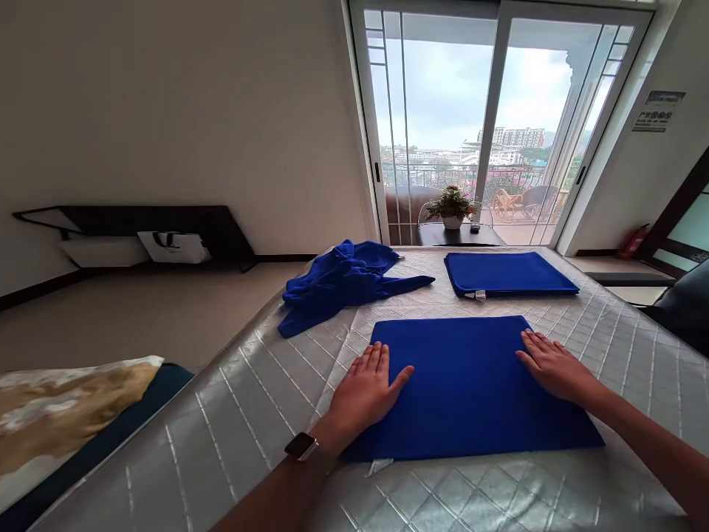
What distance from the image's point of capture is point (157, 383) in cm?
103.3

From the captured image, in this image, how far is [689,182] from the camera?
1.079m

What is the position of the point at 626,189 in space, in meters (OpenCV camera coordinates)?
(2.116, -0.825, 1.287)

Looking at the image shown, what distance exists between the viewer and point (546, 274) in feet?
1.823

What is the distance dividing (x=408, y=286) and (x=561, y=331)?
1.305 ft

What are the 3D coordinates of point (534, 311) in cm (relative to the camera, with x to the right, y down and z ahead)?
(41.8, 14.8, 46.1)

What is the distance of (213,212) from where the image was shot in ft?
7.633

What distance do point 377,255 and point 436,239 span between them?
1.634 ft

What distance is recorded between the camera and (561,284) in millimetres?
510

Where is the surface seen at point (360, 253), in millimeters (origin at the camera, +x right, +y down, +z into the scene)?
(25, -56, 863)

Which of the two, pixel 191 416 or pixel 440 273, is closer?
pixel 191 416

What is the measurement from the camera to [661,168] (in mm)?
1112

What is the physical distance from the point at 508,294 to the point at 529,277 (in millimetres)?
101

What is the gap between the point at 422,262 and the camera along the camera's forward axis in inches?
31.06

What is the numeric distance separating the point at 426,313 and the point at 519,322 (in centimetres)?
21.0

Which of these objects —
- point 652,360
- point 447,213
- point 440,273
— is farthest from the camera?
point 447,213

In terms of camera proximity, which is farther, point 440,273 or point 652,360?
point 440,273

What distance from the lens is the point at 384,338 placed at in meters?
0.481

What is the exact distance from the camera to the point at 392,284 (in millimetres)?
658

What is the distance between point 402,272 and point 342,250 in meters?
0.255

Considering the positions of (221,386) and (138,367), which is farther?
(138,367)

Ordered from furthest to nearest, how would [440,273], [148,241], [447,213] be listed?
[148,241] → [447,213] → [440,273]

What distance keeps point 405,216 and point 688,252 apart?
8.621 feet
